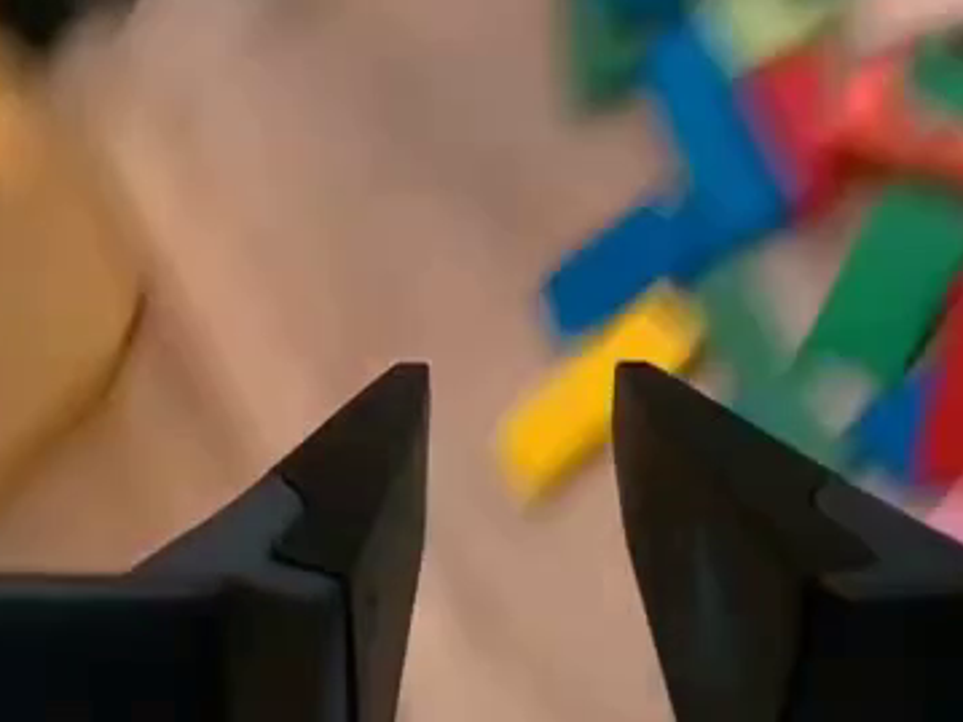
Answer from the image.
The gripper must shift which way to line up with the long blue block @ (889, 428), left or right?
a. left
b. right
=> b.
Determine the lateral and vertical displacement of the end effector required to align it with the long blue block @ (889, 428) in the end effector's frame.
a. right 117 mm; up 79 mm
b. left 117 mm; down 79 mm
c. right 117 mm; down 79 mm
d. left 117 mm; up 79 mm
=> c.
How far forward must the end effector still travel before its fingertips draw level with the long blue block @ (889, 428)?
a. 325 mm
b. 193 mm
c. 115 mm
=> c.
